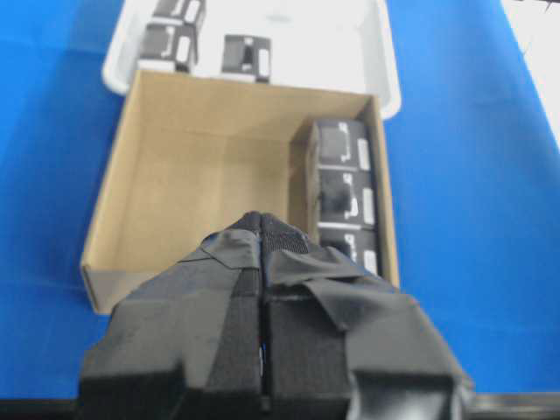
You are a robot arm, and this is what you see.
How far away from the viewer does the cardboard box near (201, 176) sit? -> 53.3 centimeters
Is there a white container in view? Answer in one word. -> Yes
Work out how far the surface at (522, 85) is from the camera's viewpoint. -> 67.8 centimeters
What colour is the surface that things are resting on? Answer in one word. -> Blue
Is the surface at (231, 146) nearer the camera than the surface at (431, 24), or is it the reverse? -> the surface at (231, 146)
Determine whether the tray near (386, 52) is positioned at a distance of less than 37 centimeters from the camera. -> nope
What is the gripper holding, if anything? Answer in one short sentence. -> The gripper does not appear to be holding anything.
